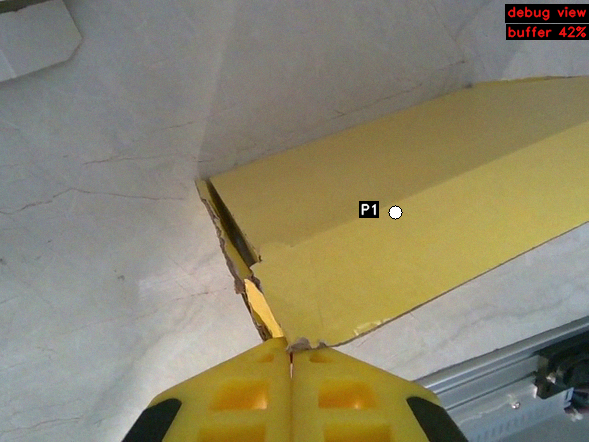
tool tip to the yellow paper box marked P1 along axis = 4.2 centimeters
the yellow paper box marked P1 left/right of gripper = right
